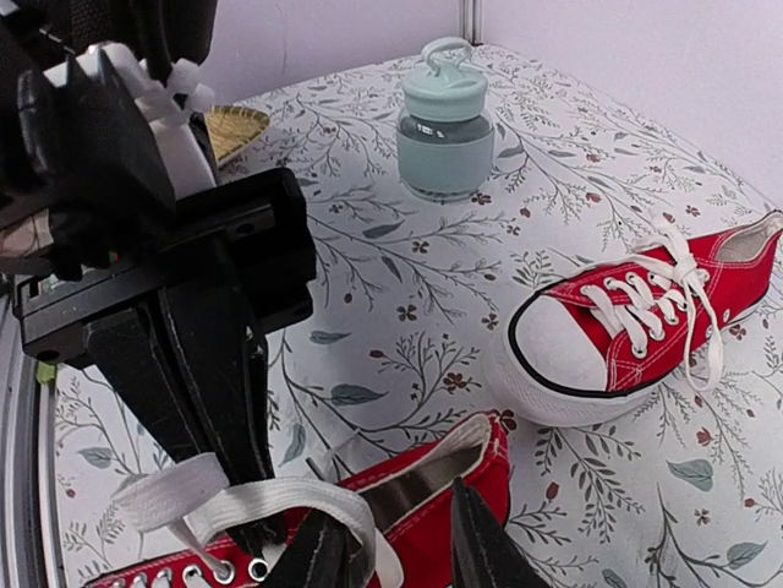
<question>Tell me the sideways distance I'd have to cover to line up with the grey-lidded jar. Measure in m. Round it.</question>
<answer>Right 0.04 m.</answer>
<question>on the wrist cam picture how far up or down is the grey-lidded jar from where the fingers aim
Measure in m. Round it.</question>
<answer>Up 0.07 m.</answer>
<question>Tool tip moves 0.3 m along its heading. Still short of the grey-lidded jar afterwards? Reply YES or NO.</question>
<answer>NO.</answer>
